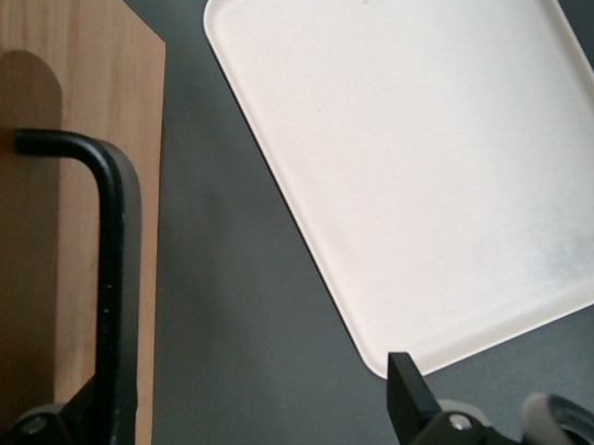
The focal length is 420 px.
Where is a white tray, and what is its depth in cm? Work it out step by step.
Pixel: (444, 144)
Edge pixels: (287, 200), (584, 57)
Size in pixels = √((584 − 287)² + (200 − 57)²) = 330 px
Actual size ≈ 27.0 cm
Depth = focal length × actual size ÷ size in pixels = 420 × 27.0 ÷ 330 = 34.4 cm
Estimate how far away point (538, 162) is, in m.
0.351
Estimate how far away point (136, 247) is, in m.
0.118
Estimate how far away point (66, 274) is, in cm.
14.8
